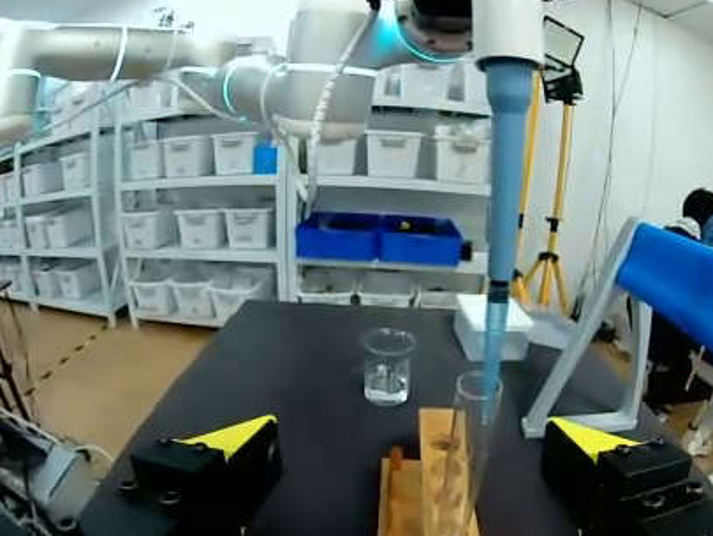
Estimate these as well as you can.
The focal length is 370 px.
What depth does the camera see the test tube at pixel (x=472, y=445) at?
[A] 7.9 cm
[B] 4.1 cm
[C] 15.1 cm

C

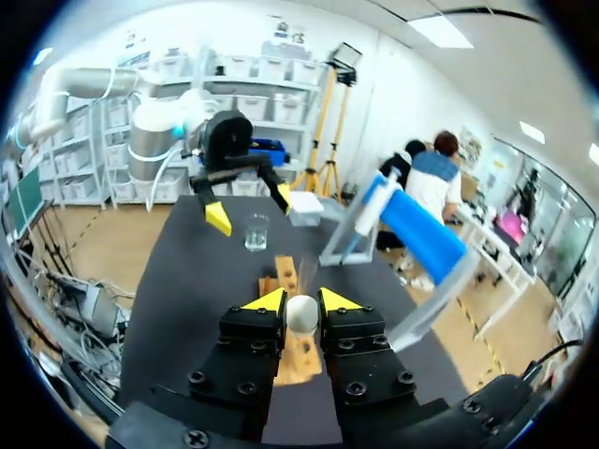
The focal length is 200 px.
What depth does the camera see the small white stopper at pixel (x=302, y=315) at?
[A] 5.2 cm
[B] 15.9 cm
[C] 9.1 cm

C

